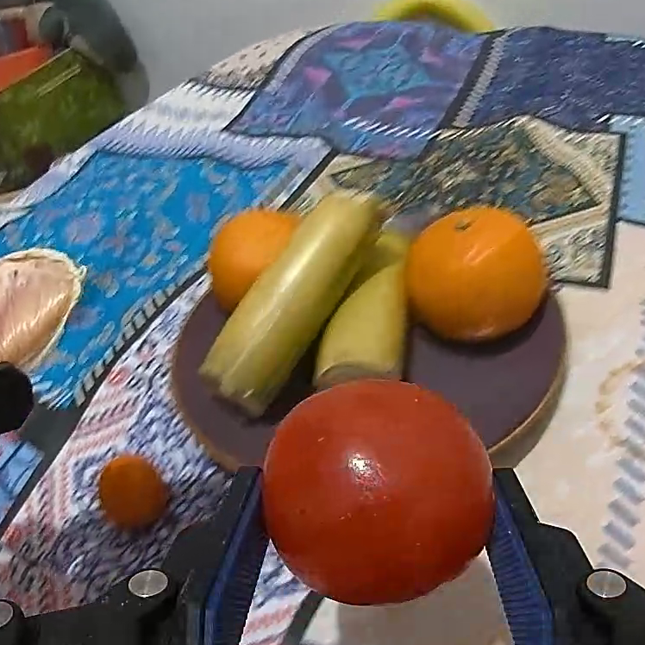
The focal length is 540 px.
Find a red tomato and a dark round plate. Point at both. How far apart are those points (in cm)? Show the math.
Red tomato: pixel (375, 472), depth ≈ 9.4 cm
Dark round plate: pixel (504, 383), depth ≈ 23.0 cm
Offset across the image ≈ 5.8 cm
Depth offset = 23.0 - 9.4 = 13.6 cm
Straight-line distance = √(offset across the image² + depth offset²) = √(5.8² + 13.6²) = 14.8 cm
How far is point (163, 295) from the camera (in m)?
0.32
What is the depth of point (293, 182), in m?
0.40
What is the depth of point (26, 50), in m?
1.08
